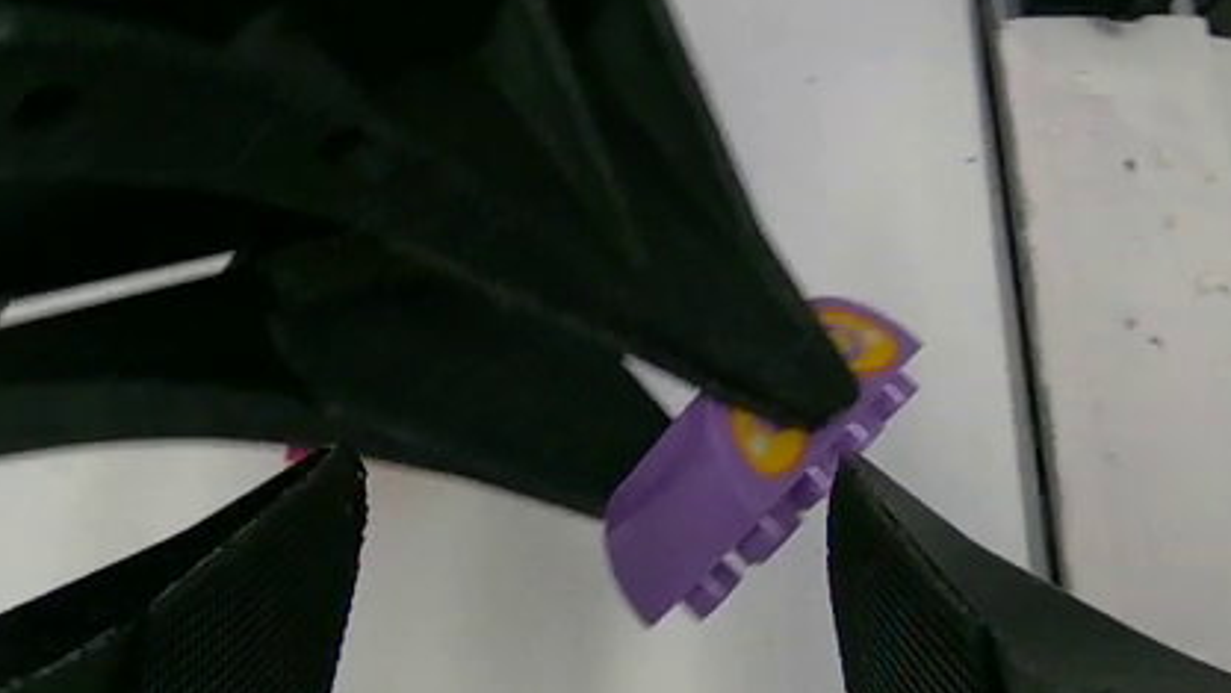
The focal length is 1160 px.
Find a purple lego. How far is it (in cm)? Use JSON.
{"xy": [727, 485], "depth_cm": 15.8}
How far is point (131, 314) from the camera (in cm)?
17.1
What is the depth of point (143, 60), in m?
0.12
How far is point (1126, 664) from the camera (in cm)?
8.2
